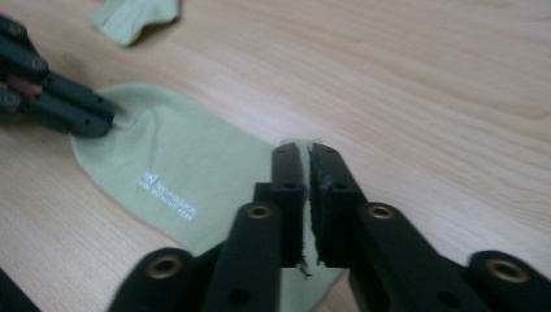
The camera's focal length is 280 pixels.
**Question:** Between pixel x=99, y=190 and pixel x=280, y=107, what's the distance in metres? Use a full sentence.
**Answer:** Measured in 3D, the distance from pixel x=99, y=190 to pixel x=280, y=107 is 0.126 metres.

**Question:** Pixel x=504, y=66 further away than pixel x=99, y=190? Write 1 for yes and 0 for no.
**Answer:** 1

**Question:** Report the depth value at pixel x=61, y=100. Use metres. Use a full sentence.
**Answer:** Pixel x=61, y=100 sits 0.166 metres from the camera.

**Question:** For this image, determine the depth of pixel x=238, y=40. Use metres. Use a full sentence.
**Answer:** The range from the camera to pixel x=238, y=40 is 0.229 metres.

